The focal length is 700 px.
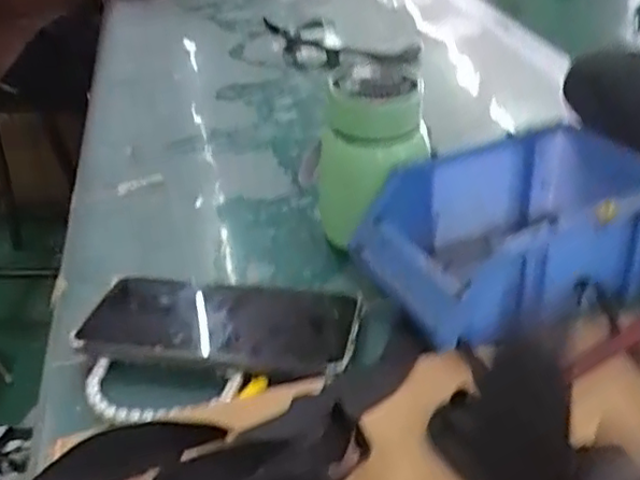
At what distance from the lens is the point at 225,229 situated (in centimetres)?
56.4

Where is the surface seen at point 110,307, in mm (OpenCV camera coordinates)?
(-129, 41, 438)

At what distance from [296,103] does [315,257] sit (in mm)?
292

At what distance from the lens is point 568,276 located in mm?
401

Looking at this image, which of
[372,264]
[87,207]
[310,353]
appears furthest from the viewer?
[87,207]

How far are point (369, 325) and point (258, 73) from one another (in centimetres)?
59.6

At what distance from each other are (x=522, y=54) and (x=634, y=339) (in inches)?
39.62

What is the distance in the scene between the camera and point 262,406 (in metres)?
0.372

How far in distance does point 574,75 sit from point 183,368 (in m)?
0.324

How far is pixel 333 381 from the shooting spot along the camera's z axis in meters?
0.381

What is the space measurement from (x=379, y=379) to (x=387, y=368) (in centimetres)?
1.2

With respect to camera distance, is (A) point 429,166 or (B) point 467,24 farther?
(B) point 467,24

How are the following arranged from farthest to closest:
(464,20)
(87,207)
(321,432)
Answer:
(464,20) > (87,207) > (321,432)

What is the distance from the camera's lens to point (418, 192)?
0.470 m

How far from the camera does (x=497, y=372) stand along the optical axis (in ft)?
1.129

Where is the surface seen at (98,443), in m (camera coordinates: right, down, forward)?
(-0.107, 0.098, 0.343)

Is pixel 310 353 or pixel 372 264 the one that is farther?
pixel 372 264

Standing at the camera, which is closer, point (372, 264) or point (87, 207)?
point (372, 264)

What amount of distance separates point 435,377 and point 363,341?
62mm

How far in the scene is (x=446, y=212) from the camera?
1.632ft

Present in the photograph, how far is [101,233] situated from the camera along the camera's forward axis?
60.6cm

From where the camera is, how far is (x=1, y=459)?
1310 mm

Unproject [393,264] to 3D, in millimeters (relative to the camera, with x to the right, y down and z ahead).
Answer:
(46, 15, 438)
